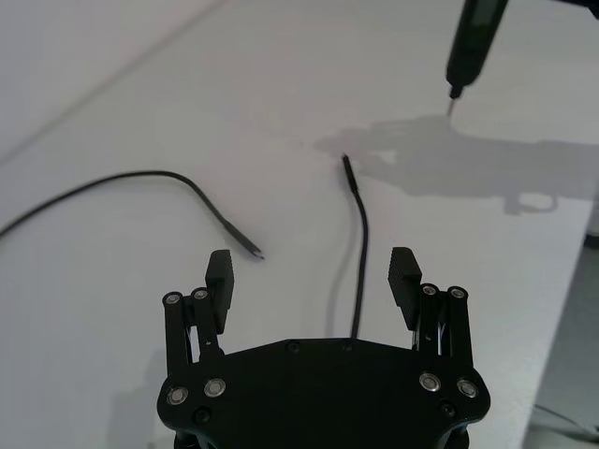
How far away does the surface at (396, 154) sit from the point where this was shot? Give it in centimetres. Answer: ~35.2 centimetres
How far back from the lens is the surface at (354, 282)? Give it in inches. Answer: ~10.5 inches
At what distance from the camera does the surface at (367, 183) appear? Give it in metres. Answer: ~0.327 metres
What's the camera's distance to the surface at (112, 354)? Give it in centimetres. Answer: ~23.2 centimetres
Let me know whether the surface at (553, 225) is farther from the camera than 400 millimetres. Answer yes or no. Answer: no
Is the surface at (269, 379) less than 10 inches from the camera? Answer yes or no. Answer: yes
